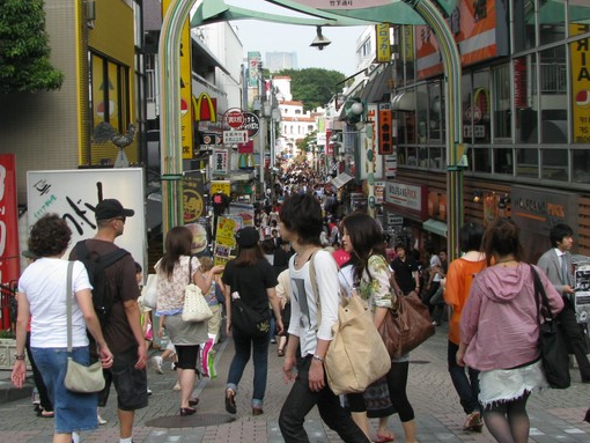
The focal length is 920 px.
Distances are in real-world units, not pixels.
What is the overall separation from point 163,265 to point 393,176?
20961mm

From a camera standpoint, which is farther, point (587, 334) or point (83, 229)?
point (83, 229)

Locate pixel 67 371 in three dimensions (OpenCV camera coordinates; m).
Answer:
(-1.33, 0.88, 5.37)

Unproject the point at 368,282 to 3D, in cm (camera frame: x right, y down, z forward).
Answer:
(46, 39, 587)

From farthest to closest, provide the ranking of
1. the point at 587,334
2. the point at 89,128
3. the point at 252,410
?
the point at 89,128
the point at 587,334
the point at 252,410

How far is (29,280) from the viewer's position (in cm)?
543

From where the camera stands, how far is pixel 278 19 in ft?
53.8

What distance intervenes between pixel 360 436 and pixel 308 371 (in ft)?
1.55

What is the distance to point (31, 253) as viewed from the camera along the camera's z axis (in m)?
5.70

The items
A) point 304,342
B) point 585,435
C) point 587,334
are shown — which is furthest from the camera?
point 587,334

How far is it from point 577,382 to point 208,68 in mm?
41925

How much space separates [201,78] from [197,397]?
3669 centimetres

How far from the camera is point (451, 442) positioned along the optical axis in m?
6.90

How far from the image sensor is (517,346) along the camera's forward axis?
555cm

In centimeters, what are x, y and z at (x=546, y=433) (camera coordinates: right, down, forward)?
(192, 162, 717)

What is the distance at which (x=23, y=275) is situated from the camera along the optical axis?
5475mm

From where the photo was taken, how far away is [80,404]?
5.45 meters

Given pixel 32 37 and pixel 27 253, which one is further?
pixel 32 37

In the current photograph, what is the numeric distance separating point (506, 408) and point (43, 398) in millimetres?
4329

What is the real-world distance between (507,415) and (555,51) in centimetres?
1078

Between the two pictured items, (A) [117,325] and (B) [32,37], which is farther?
(B) [32,37]

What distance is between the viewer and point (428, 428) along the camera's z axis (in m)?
7.45

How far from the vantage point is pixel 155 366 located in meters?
11.7
